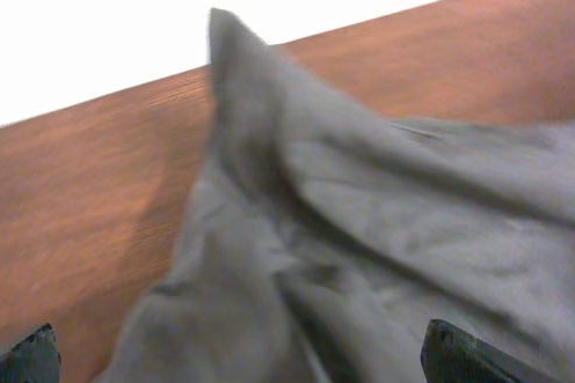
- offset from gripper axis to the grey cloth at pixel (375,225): right: 74 millimetres, then down: 28 millimetres
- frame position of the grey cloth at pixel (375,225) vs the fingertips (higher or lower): higher
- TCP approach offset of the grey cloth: 114 millimetres
